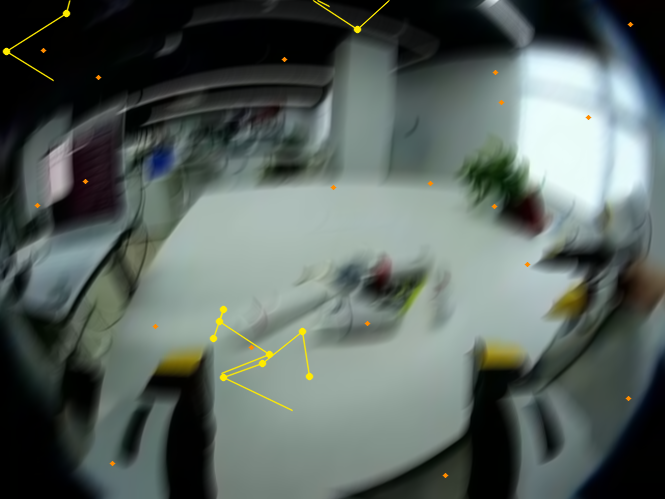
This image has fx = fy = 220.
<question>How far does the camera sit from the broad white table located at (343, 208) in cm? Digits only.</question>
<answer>76</answer>
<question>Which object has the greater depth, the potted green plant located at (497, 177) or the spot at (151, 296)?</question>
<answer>potted green plant located at (497, 177)</answer>
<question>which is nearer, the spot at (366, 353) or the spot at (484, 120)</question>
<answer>spot at (366, 353)</answer>
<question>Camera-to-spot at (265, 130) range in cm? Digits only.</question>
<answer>466</answer>
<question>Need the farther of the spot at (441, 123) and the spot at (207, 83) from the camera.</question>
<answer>spot at (207, 83)</answer>
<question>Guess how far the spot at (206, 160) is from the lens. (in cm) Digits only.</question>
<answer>155</answer>
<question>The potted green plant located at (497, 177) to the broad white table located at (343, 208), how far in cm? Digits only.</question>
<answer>72</answer>
